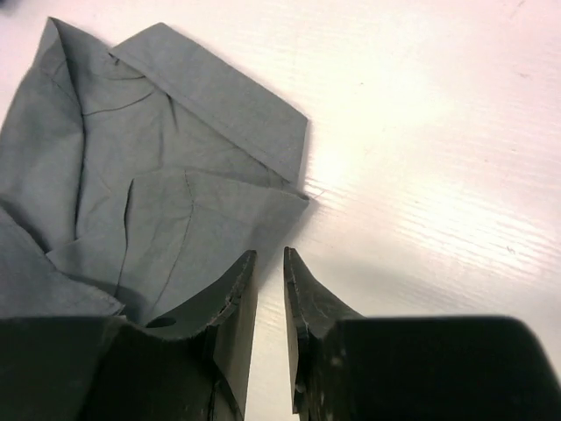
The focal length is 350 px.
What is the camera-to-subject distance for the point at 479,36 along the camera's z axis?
208 millimetres

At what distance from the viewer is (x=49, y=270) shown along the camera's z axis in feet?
0.940

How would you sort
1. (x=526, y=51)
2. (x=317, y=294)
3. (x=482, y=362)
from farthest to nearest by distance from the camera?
(x=526, y=51)
(x=317, y=294)
(x=482, y=362)

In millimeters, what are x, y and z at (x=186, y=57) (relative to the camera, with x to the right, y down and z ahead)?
(-68, -111, 245)

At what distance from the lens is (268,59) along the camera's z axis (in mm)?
238

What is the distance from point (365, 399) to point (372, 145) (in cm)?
20.8

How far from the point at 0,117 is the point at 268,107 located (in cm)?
23.6

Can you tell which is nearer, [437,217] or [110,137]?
[437,217]

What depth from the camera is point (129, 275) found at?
0.866ft

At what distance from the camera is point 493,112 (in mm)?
206

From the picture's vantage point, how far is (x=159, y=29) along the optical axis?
0.248 meters

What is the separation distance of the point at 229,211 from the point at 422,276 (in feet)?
0.433

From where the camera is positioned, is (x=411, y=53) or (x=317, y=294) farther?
(x=411, y=53)

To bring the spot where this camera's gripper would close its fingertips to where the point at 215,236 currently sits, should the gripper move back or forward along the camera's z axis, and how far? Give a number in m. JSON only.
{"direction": "forward", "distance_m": 0.093}

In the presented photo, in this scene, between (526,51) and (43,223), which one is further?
(43,223)

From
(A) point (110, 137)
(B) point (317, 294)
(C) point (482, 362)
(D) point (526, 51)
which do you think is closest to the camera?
(C) point (482, 362)

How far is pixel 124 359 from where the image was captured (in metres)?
0.034

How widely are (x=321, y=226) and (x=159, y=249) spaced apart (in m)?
0.123

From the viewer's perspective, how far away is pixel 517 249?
20.2 centimetres

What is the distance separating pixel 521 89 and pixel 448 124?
1.76 inches

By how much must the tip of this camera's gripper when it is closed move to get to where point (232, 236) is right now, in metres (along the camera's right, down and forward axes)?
(-0.029, -0.003, 0.088)

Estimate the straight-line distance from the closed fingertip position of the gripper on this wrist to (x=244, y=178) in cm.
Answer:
10.5

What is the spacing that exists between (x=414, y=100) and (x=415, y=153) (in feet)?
0.111

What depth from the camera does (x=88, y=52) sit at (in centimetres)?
26.4

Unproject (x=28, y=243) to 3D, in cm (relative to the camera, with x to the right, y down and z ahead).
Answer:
(-21.7, 2.6, 29.2)

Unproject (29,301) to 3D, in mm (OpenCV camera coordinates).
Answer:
(-211, 73, 285)

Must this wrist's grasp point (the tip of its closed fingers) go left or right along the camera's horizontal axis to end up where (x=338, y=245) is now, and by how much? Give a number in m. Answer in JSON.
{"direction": "right", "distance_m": 0.042}
